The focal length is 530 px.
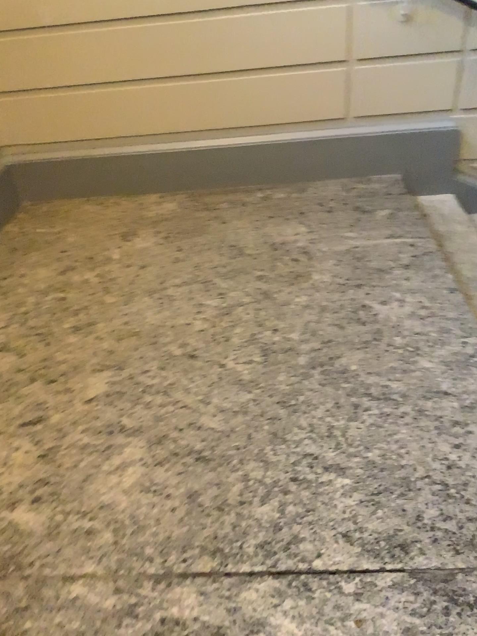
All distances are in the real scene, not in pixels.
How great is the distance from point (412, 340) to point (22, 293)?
1.78m

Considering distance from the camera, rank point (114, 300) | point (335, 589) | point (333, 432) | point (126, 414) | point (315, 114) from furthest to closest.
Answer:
point (315, 114) → point (114, 300) → point (126, 414) → point (333, 432) → point (335, 589)

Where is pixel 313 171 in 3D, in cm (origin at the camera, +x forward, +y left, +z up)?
(318, -45, 83)

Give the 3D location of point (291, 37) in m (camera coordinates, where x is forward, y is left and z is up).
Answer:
(2.80, -0.28, 1.44)

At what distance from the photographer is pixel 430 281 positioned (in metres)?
2.29

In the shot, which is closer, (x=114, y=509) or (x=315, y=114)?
(x=114, y=509)

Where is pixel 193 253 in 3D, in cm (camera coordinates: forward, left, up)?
(268, 22, 29)

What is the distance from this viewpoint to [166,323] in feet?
7.34

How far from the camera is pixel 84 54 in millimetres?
2877

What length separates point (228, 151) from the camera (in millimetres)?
3152

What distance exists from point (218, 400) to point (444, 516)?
2.61 ft

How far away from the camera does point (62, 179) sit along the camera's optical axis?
326cm

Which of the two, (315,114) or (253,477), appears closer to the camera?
(253,477)

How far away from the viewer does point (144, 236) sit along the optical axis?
2.88 metres

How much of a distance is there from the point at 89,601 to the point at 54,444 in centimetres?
56

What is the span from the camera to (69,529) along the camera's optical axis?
152cm

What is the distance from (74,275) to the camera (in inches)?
103

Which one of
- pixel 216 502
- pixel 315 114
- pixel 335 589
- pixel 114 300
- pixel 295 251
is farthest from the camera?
pixel 315 114

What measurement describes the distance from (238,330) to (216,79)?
158 centimetres

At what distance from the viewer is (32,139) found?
3156 mm

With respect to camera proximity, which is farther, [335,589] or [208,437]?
[208,437]

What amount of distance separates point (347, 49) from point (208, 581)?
2.64 meters

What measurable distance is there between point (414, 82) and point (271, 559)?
2602 millimetres
